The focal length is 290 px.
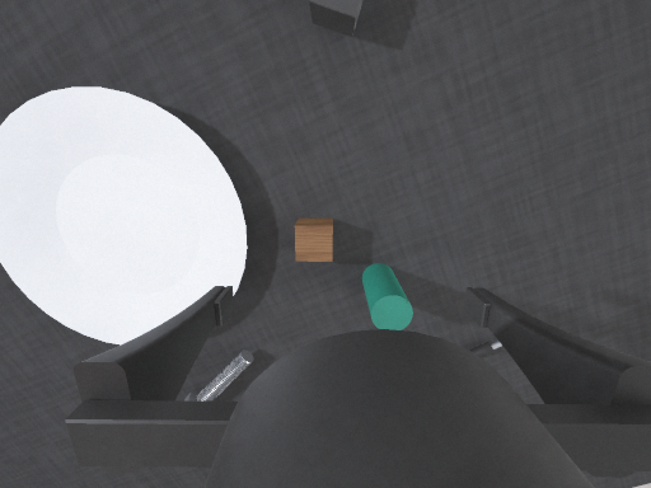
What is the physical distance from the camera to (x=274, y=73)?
9.37 inches

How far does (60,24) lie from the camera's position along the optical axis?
232 millimetres

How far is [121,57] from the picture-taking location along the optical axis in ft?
0.778

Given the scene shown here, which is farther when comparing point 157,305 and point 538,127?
point 157,305

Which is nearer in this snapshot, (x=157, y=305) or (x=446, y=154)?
(x=446, y=154)

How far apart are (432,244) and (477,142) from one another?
0.315 feet

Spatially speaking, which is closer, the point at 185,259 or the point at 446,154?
the point at 446,154

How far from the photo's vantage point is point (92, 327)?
0.947 feet

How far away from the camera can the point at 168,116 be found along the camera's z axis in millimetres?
229

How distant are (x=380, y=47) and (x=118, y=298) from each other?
335 millimetres

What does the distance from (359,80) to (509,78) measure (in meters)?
0.122

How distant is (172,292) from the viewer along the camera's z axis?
29.0 cm

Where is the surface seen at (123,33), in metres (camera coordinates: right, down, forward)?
(-0.162, -0.169, 0.232)

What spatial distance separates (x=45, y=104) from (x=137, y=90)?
0.069m

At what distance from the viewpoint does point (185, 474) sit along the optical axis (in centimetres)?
36.9

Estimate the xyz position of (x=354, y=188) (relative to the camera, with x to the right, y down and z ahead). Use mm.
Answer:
(26, -50, 263)

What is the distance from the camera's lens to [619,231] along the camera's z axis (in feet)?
0.882
